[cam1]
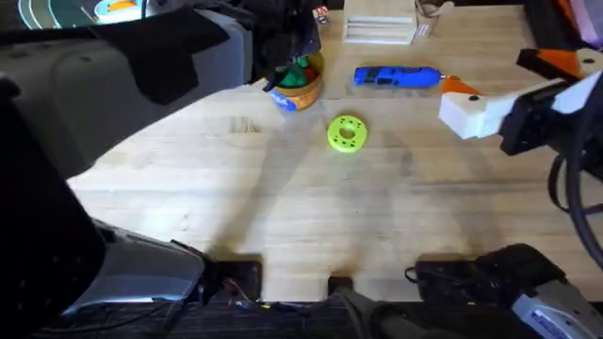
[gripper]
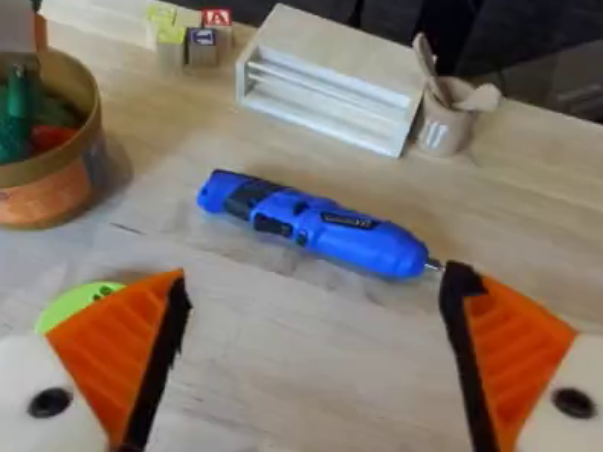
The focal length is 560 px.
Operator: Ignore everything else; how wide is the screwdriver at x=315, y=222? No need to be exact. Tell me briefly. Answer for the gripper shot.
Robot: Probably around 5 centimetres.
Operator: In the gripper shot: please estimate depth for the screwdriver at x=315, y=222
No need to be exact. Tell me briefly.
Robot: Depth: 47 centimetres.
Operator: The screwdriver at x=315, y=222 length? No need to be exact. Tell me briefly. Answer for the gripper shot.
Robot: Somewhere around 21 centimetres.
